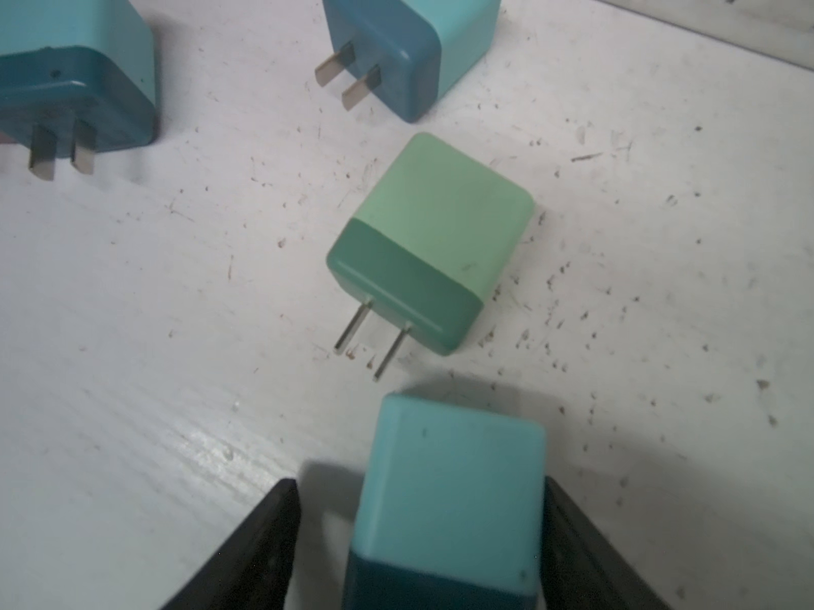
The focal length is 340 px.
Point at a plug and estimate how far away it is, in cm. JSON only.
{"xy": [406, 45], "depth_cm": 10.1}
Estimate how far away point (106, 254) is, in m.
0.114
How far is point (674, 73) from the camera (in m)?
0.129
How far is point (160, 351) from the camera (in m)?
0.107
